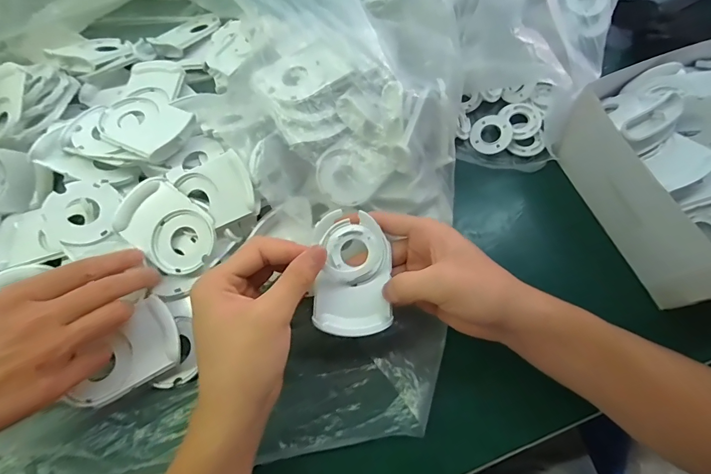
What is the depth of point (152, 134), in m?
0.345
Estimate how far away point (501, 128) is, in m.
0.409
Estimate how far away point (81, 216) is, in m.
0.316
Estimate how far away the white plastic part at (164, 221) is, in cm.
31.7
